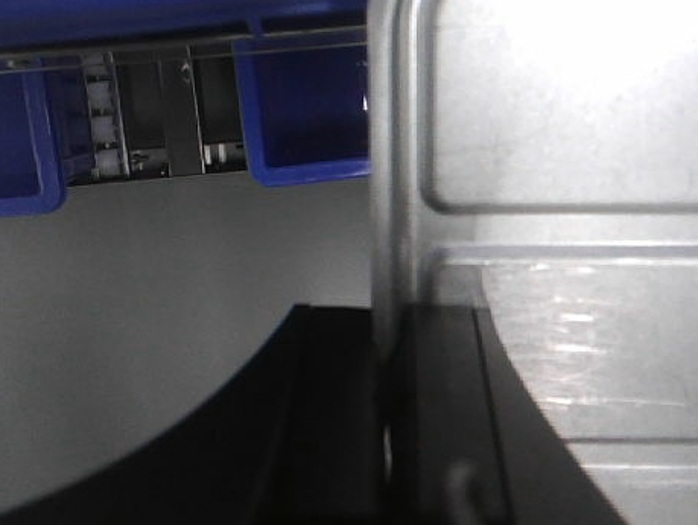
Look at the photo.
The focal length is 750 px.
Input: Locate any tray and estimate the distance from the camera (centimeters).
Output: 636,98, 11.4 cm
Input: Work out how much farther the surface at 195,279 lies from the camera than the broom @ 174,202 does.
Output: No broom visible.
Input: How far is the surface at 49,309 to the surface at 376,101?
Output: 100.6 cm.
